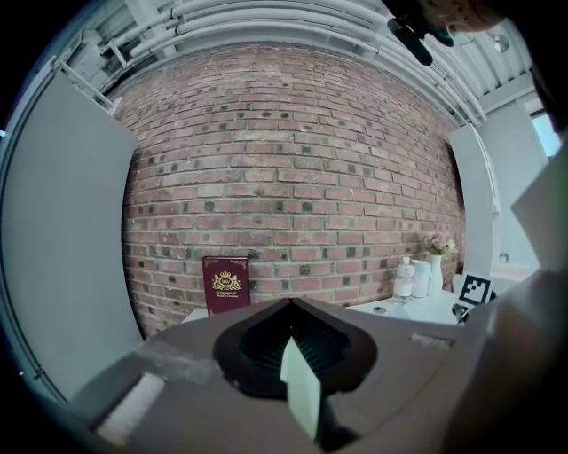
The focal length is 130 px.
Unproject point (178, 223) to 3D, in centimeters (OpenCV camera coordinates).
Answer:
(-41.3, -2.6, 43.4)

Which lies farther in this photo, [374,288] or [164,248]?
[374,288]

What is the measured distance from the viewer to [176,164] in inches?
16.96

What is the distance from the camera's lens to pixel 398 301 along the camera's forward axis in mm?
415

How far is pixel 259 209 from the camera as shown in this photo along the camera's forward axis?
464 mm

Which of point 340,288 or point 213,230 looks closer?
point 213,230

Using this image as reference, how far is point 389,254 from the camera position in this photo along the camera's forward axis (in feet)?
1.68

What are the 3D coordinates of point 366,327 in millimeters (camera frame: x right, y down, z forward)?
(41, 51, 54)

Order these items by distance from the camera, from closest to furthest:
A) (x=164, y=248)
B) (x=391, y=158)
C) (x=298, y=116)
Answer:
(x=164, y=248), (x=298, y=116), (x=391, y=158)

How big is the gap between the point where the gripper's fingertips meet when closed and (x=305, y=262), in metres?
0.38

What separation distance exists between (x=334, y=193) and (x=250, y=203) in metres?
0.32

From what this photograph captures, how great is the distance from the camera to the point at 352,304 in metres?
0.49

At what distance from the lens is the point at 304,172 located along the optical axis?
1.568 feet

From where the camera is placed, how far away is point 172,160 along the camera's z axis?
1.405 ft

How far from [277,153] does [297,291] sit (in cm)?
52.8

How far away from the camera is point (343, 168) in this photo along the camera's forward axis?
1.618ft

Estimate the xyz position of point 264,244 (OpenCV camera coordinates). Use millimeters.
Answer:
(-78, 51, 464)

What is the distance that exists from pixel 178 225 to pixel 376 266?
0.83m

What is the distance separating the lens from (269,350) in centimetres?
7.1

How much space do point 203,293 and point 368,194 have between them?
0.78 meters

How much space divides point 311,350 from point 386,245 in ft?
2.00

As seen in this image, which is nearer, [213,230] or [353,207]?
[213,230]

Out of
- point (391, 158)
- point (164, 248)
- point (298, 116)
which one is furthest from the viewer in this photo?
point (391, 158)

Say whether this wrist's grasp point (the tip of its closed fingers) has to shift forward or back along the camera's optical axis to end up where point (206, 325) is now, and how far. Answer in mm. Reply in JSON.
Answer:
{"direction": "back", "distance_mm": 53}

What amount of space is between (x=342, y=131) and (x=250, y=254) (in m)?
0.65

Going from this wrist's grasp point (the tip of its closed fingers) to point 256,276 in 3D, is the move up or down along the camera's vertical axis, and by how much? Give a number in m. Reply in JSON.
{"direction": "down", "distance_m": 0.114}

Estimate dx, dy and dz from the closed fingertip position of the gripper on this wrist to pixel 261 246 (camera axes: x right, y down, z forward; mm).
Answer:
(-96, 8, 356)
